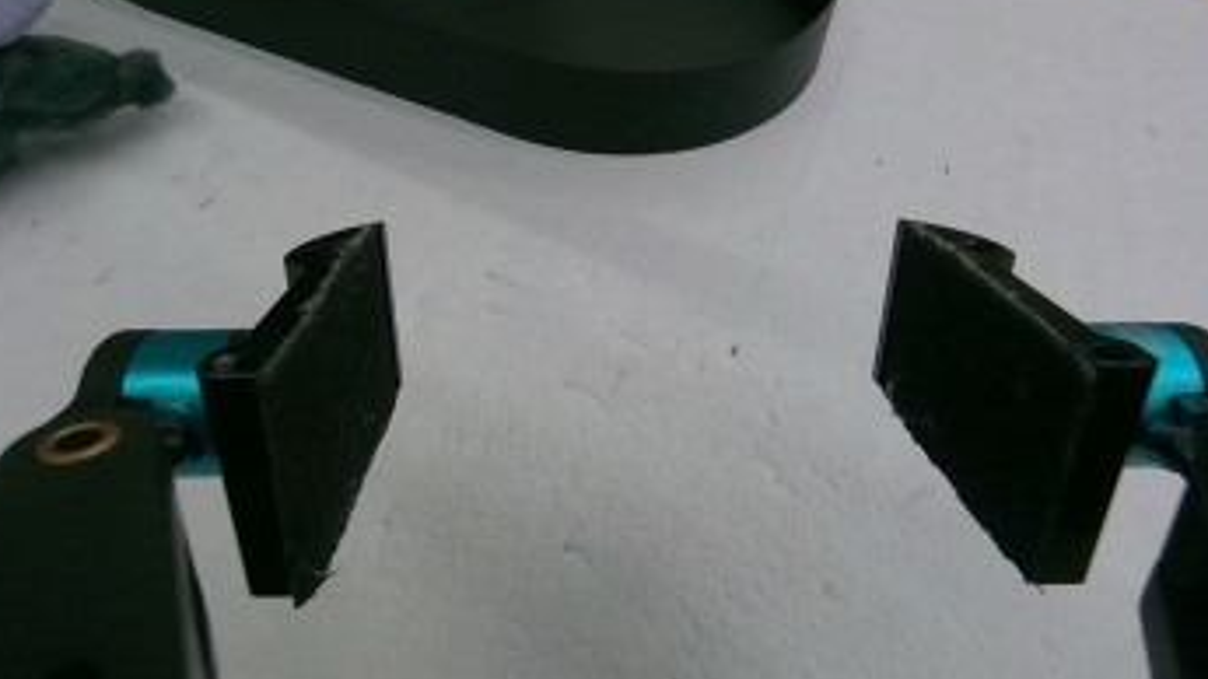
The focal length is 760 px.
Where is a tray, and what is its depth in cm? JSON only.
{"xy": [600, 22], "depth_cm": 27.1}
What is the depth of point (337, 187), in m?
0.217
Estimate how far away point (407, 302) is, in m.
0.193
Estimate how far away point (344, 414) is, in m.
0.092
